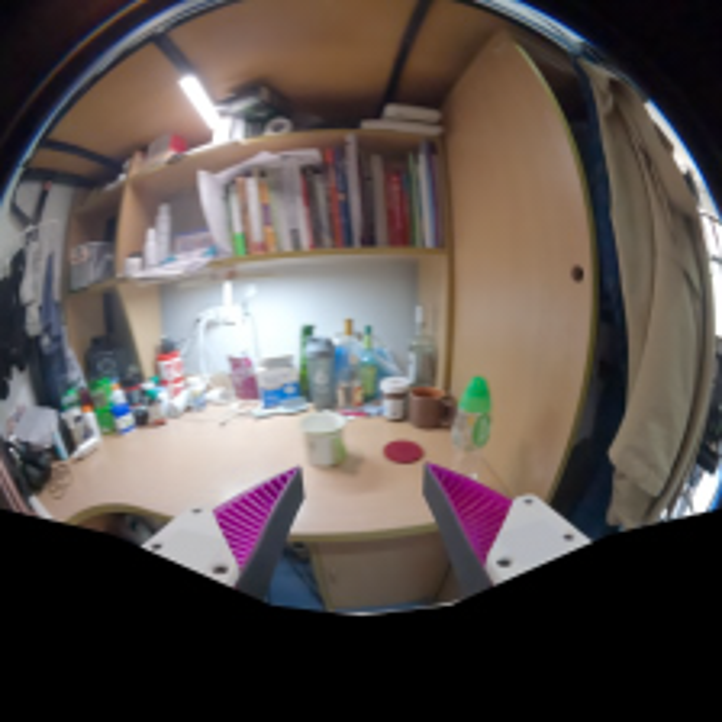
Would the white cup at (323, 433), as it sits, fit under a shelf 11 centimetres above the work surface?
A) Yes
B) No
A
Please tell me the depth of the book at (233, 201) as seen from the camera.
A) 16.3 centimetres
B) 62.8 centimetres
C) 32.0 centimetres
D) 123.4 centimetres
B
